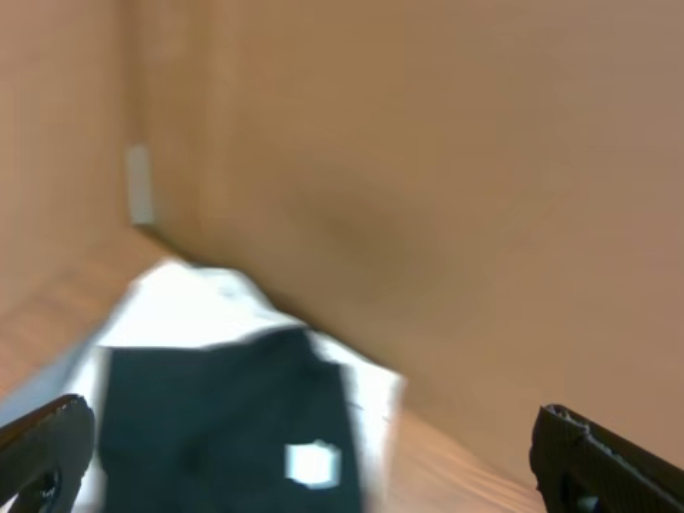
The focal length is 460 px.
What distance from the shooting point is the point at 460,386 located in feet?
1.526

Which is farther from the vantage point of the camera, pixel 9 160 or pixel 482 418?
pixel 482 418

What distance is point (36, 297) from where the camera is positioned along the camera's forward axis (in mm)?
473

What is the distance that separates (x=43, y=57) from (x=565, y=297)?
423mm

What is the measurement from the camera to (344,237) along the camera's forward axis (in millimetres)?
402

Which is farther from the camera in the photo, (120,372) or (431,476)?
(431,476)

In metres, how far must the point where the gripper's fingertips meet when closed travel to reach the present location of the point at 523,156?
0.243

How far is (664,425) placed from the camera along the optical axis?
37.4cm

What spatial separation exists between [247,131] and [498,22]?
0.208 meters

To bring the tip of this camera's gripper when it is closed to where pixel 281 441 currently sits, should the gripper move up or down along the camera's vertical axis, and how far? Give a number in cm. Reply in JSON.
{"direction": "down", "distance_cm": 11.7}

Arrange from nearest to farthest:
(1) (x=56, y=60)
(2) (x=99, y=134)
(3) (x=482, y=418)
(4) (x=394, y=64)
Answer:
(4) (x=394, y=64) < (1) (x=56, y=60) < (2) (x=99, y=134) < (3) (x=482, y=418)

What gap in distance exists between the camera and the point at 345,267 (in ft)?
1.398

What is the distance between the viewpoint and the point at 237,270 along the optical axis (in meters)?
0.523

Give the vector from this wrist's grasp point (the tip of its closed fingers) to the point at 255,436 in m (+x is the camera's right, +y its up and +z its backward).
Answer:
(-0.064, -0.113, -0.277)

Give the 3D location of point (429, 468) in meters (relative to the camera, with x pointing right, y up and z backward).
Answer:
(0.096, -0.234, -0.515)

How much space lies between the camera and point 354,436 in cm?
40.1

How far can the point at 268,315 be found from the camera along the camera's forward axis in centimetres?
46.8

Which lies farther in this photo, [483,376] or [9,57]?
[483,376]

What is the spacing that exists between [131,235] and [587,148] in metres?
0.492

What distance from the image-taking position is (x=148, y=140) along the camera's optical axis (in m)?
0.450

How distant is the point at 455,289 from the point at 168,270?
0.894 feet

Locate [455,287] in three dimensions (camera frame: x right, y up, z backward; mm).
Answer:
(91, -25, -379)

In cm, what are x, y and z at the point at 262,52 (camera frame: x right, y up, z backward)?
(-5.6, 14.4, -32.3)

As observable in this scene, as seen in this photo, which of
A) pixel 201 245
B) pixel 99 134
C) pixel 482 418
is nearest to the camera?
pixel 99 134

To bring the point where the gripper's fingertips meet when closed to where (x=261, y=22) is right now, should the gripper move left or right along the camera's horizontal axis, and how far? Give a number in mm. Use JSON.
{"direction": "left", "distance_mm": 48}

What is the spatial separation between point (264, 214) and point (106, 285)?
8.62 inches

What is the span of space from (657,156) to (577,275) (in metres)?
0.095
